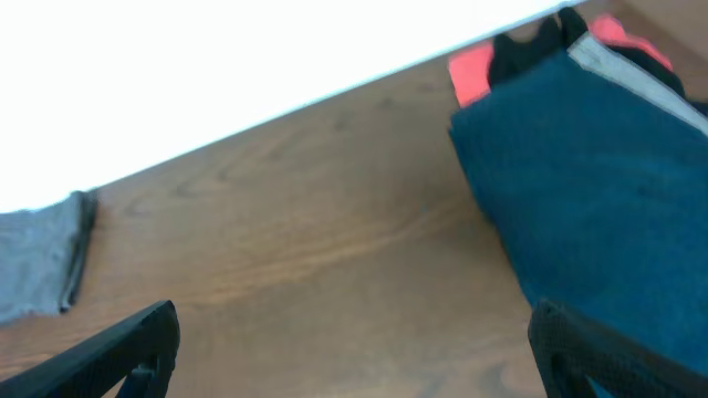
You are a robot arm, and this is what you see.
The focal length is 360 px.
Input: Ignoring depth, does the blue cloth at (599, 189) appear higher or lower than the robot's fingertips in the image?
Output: higher
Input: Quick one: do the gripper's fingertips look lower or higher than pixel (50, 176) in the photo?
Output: lower
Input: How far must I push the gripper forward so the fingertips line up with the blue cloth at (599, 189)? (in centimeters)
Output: about 31.9cm
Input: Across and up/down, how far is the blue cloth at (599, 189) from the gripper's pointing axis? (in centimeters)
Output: right 29.2cm, down 9.6cm
